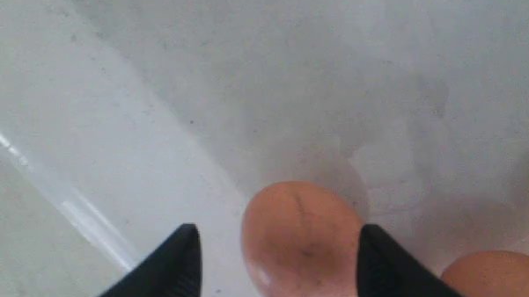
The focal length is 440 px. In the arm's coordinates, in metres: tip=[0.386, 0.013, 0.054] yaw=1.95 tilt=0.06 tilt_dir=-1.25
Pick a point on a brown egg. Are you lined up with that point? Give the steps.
Brown egg: pixel (300, 228)
Where the gripper would land: (284, 219)
Offset right in the image ≈ 0.006 m
Offset up in the image ≈ -0.002 m
Image right, in the arm's axes = (cos(yaw), sin(yaw)) = (cos(1.95), sin(1.95)) = (-0.370, 0.929)
Image up, in the arm's axes = (-sin(yaw), cos(yaw)) = (-0.929, -0.370)
Move = offset right × image right + offset up × image up = 0.006 × (-0.370, 0.929) + (-0.002) × (-0.929, -0.370) = (0.000, 0.006) m
Target = tip + move = (0.386, 0.013) + (0.000, 0.006) = (0.386, 0.019) m
Length of the move = √(0.000² + 0.006²) = 0.006 m
Lined up (within 0.02 m)? 0.006 < 0.02, so yes
